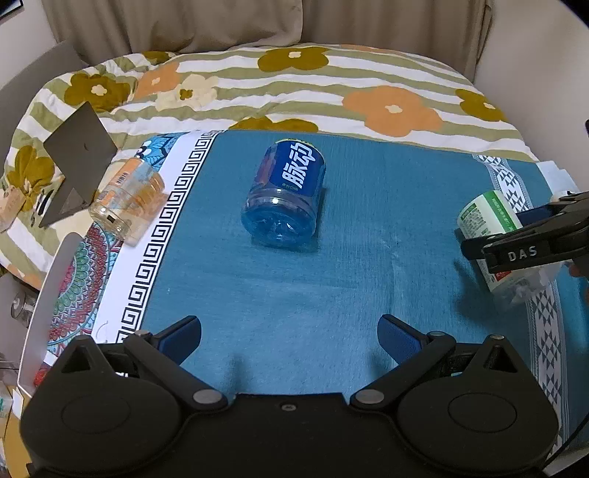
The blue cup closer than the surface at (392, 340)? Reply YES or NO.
NO
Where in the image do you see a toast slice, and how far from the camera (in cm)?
I can't see the toast slice here.
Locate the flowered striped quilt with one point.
(295, 88)
